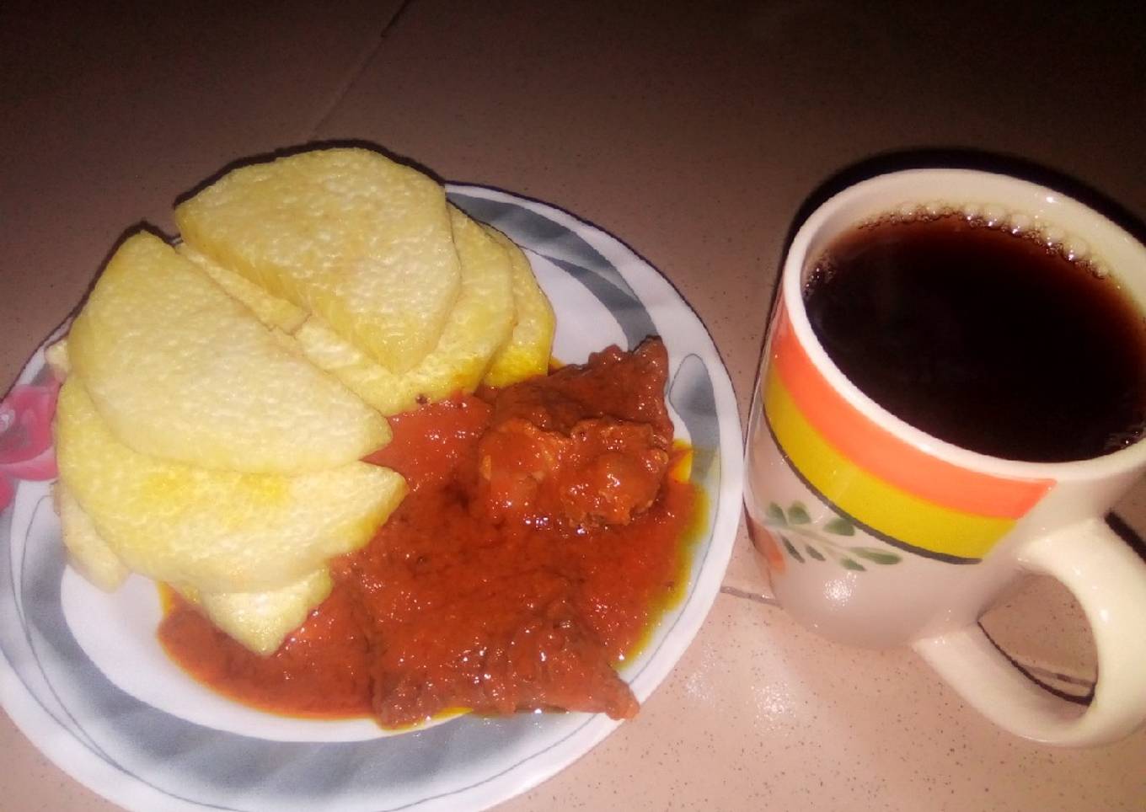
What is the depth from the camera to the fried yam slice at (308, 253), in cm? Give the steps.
Edges: (194, 193), (436, 343)
Actual size across the view ≈ 9.6 cm
Size in the image = √((436 − 194)² + (343 − 193)²) = 285 px
Focal length ≈ 930 px
Depth = focal length × actual size / size in the image = 930 × 9.6 / 285 = 31.3 cm
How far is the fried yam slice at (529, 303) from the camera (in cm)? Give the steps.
Edges: (500, 231), (499, 387)
Actual size across the view ≈ 5.6 cm
Size in the image = √((500 − 499)² + (387 − 231)²) = 156 px
Depth = focal length × actual size / size in the image = 930 × 5.6 / 156 = 33.4 cm
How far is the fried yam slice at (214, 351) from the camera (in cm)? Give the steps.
Edges: (119, 246), (374, 452)
Actual size across the view ≈ 10.0 cm
Size in the image = √((374 − 119)² + (452 − 246)²) = 328 px
Depth = focal length × actual size / size in the image = 930 × 10.0 / 328 = 28.4 cm
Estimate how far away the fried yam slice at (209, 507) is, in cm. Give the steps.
Edges: (56, 417), (393, 511)
Actual size across the view ≈ 10.5 cm
Size in the image = √((393 − 56)² + (511 − 417)²) = 350 px
Depth = focal length × actual size / size in the image = 930 × 10.5 / 350 = 27.9 cm
